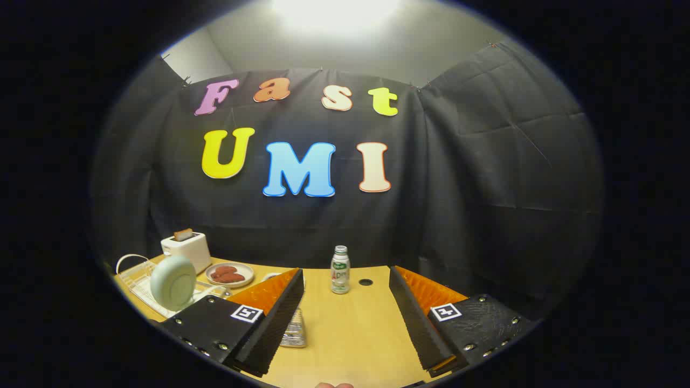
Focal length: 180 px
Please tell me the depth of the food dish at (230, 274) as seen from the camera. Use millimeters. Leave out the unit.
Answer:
494
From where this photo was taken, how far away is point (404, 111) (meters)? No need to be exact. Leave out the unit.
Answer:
0.94
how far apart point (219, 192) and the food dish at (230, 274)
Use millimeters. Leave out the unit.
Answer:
464
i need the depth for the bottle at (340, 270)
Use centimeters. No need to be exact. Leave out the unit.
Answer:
48
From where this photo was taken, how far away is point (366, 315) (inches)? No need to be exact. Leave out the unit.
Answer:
15
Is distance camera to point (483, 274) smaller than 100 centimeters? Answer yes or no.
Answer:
Yes
